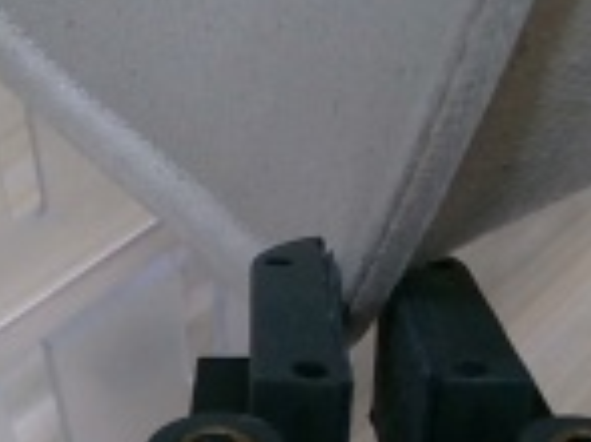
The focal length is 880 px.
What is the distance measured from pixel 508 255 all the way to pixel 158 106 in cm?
12.2

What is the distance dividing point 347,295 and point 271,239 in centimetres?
4.1

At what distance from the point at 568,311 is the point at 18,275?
0.479 ft

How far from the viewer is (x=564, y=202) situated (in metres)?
0.261

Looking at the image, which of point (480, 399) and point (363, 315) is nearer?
point (480, 399)

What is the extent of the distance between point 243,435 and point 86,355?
0.277 ft

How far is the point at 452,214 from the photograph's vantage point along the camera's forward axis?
10.4cm

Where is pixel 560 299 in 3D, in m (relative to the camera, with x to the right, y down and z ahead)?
(0.072, 0.022, 0.236)

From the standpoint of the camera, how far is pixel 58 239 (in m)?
0.234

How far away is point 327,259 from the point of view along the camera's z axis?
0.119 m

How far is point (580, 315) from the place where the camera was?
0.232 meters

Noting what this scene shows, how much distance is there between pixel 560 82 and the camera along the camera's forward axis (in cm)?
9.1

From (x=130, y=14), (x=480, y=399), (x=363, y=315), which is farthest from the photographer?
(x=130, y=14)

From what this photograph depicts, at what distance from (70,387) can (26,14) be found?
0.245ft

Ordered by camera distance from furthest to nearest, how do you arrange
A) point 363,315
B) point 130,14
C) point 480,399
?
point 130,14, point 363,315, point 480,399

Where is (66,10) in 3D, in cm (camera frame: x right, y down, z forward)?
(-4.4, -4.0, 17.1)

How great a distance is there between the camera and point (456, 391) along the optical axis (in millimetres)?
81

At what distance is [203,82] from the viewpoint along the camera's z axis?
0.506ft

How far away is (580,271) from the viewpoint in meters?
0.243

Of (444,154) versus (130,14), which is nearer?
(444,154)

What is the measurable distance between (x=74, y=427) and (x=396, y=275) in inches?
3.29

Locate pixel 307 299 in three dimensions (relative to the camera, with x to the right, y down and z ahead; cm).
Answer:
(0.1, 0.9, 10.1)
